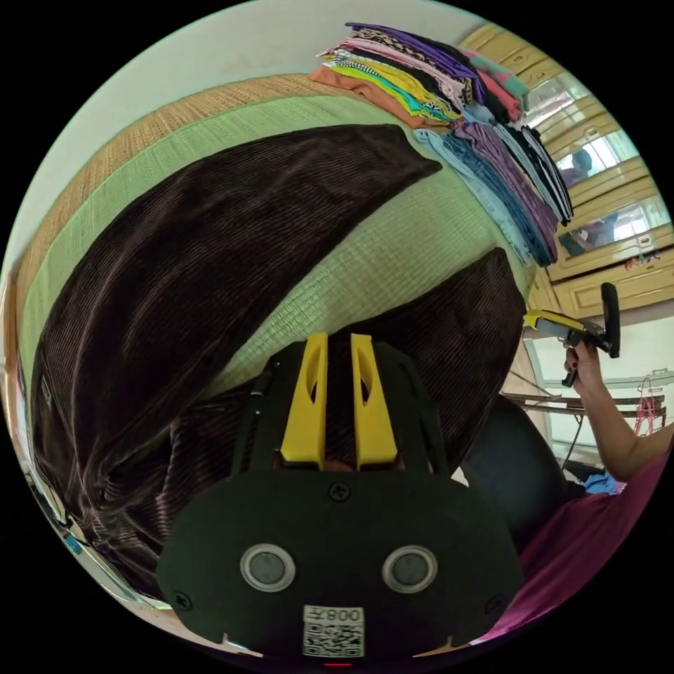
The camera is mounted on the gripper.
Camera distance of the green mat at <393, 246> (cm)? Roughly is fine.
Maybe 30 centimetres.

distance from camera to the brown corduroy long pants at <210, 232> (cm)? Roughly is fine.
21 centimetres, roughly.

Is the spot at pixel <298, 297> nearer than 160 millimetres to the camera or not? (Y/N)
N.

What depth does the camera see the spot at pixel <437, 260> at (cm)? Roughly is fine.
Estimated at 33 centimetres.

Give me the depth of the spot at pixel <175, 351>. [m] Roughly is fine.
It's about 0.19 metres away.

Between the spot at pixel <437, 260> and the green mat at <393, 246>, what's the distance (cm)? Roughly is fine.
Around 10 centimetres.

